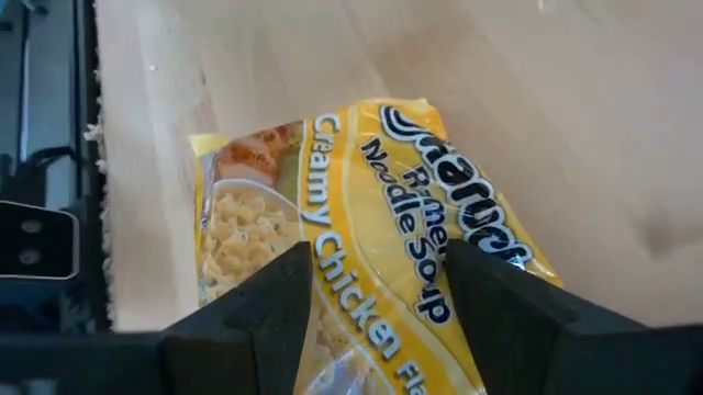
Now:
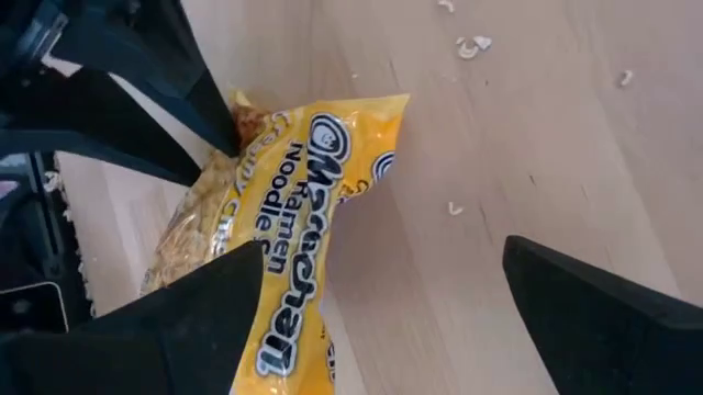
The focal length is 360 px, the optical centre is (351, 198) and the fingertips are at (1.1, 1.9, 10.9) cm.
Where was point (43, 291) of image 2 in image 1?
[56, 218]
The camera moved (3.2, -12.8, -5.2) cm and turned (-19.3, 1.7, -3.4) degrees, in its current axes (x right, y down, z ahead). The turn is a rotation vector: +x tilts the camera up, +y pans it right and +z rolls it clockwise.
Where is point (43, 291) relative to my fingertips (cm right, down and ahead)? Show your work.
In image 1: (56, 218)
Lens distortion: small
Corrected for the turn = (56, 218) rotated by (19.3, -1.7, 3.4) degrees = (26, 73)
Disparity in y = 73 - 291 = -218 px
Pixels from centre = 73 - 198 = -125 px
Depth = (focal length · move down - pixels from centre · move ahead) / disparity = (360 · (-12.8) - (-125) · (-5.2)) / (-218) = (-4608 - 650) / (-218) = -5258 / (-218) = 24.1 cm
Right of the camera ≈ -21.0 cm
Down from the camera ≈ 6.3 cm
Offset = (right, down, depth) - fingertips = (-21.0, 6.3, 24.1) - (1.1, 1.9, 10.9) = (-22.1, 4.4, 13.2) cm
Between the fingers? no
